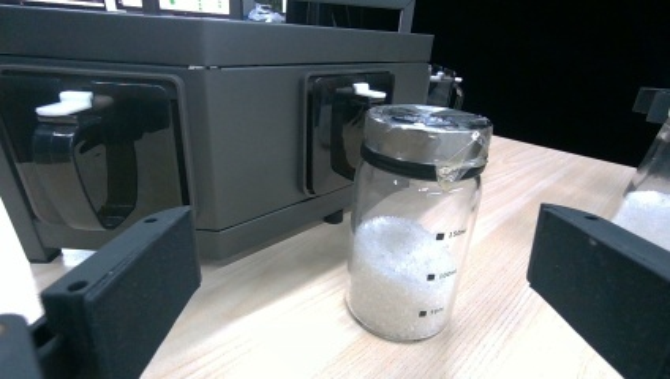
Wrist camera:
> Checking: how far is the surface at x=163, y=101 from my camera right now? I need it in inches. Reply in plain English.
From the lens, the surface at x=163, y=101 is about 6.0 in away.
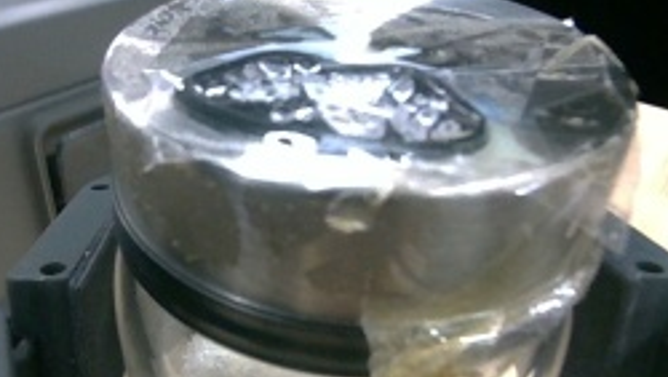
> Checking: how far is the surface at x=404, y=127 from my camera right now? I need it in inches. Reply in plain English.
From the lens, the surface at x=404, y=127 is about 2.5 in away.
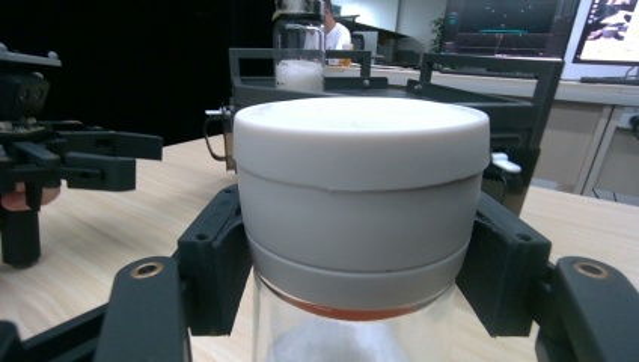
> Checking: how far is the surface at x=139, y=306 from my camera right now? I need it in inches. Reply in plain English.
From the lens, the surface at x=139, y=306 is about 2.4 in away.
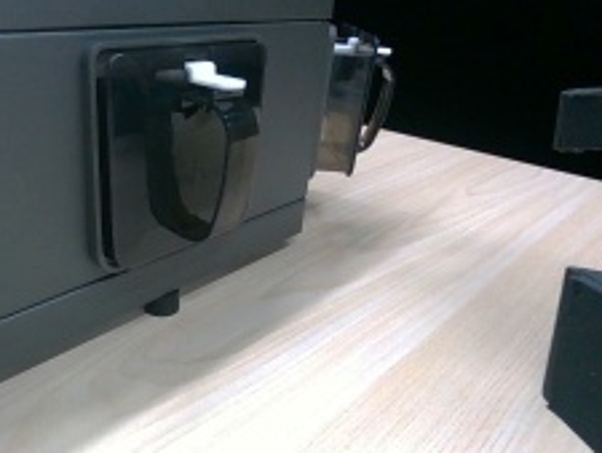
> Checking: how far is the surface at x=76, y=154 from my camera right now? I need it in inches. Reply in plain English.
From the lens, the surface at x=76, y=154 is about 7.1 in away.
